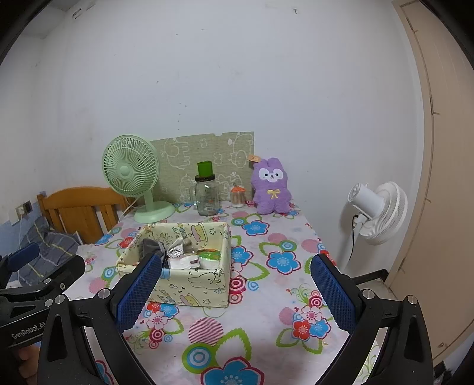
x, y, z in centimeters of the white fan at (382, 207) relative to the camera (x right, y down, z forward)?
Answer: 59.4, 1.9, 56.2
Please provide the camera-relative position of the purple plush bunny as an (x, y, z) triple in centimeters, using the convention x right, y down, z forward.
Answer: 12.5, -2.4, 61.2
